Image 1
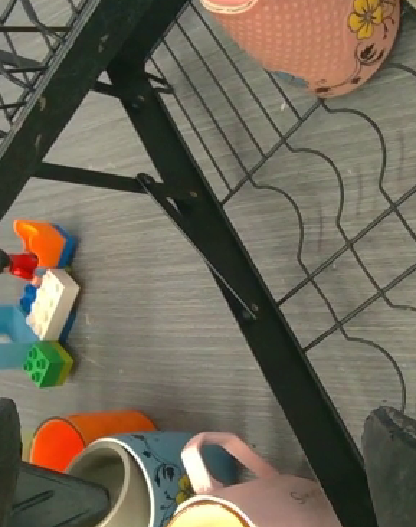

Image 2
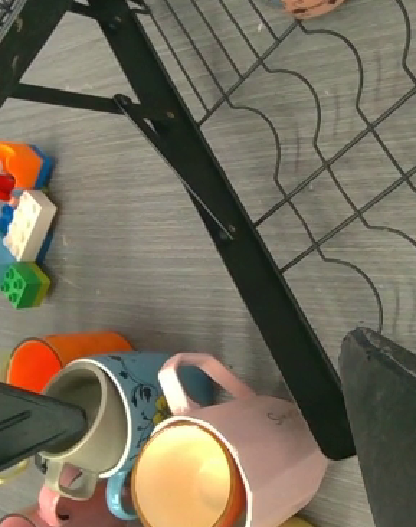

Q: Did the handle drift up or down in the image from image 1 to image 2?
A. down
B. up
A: B
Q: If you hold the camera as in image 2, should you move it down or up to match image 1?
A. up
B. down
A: A
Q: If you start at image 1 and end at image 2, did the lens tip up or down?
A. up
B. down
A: B
